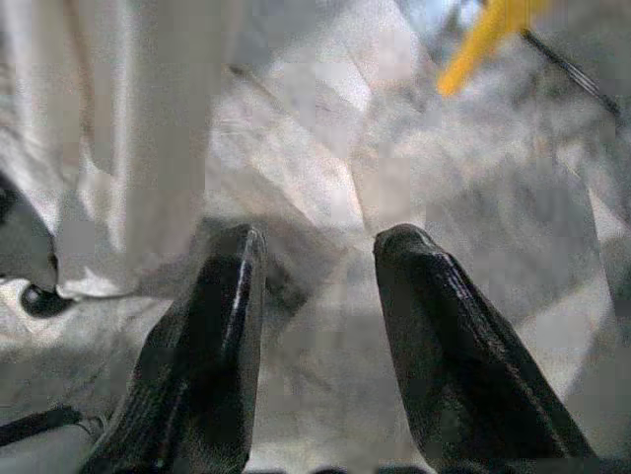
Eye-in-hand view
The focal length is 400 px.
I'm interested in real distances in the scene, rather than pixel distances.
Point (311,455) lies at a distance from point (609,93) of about 1.148 m.
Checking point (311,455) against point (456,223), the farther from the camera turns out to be point (456,223).
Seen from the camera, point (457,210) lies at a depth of 0.860 m.
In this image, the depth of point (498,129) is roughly 0.941 m.
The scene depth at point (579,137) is 0.979 m.
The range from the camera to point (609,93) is 1.043 m.
